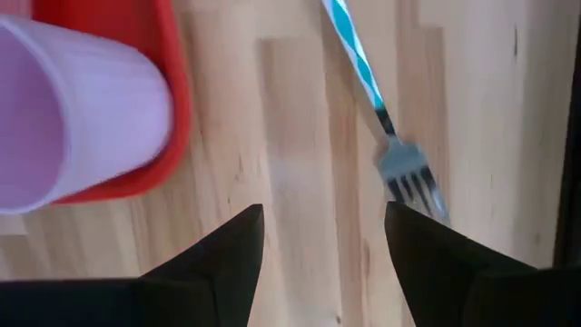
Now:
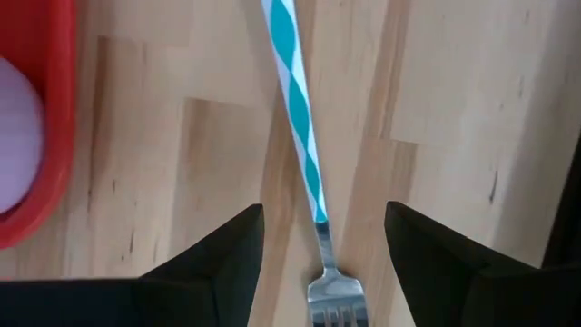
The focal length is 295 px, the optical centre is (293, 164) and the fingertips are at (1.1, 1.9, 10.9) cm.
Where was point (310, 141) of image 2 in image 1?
[356, 43]
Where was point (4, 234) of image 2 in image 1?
[151, 180]
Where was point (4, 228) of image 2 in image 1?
[149, 176]
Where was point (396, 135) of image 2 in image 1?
[423, 19]
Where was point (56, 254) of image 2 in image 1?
[189, 185]
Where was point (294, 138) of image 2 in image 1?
[343, 43]
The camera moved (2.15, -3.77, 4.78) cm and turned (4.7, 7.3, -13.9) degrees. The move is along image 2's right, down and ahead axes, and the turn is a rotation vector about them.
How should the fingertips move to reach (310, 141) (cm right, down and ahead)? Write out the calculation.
In image 1: (356, 43)
Lens distortion: small
With the camera's turn undone = (356, 43) rotated by (-4.7, -7.3, 13.9) degrees = (340, 86)
Parallax in y = 86 - 141 = -55 px
Pixels from centre = 86 - 164 = -78 px
Depth = (focal length * move down - pixels from centre * move ahead) / parallax = (295 * (-3.77) - (-78) * 4.78) / (-55) = (-1112.15 - (-372.84)) / (-55) = -739.31 / (-55) = 13.4 cm
Right of the camera = (x - centre x) * depth / focal length = (310 - 293) * 13.4 / 295 = 0.8 cm
Down from the camera = (y - centre y) * depth / focal length = (141 - 164) * 13.4 / 295 = -1.0 cm
Offset = (right, down, depth) - fingertips = (0.8, -1.0, 13.4) - (1.1, 1.9, 10.9) = (-0.3, -2.9, 2.5) cm
Is that point where the fingertips would close? no
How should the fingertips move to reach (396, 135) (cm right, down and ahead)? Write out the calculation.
In image 1: (423, 19)
Lens distortion: small
With the camera's turn undone = (423, 19) rotated by (-4.7, -7.3, 13.9) degrees = (403, 82)
Parallax in y = 82 - 135 = -53 px
Pixels from centre = 82 - 164 = -82 px
Depth = (focal length * move down - pixels from centre * move ahead) / parallax = (295 * (-3.77) - (-82) * 4.78) / (-53) = (-1112.15 - (-391.96)) / (-53) = -720.19 / (-53) = 13.6 cm
Right of the camera = (x - centre x) * depth / focal length = (396 - 293) * 13.6 / 295 = 4.7 cm
Down from the camera = (y - centre y) * depth / focal length = (135 - 164) * 13.6 / 295 = -1.3 cm
Offset = (right, down, depth) - fingertips = (4.7, -1.3, 13.6) - (1.1, 1.9, 10.9) = (3.6, -3.2, 2.7) cm
Is that point where the fingertips would close? no
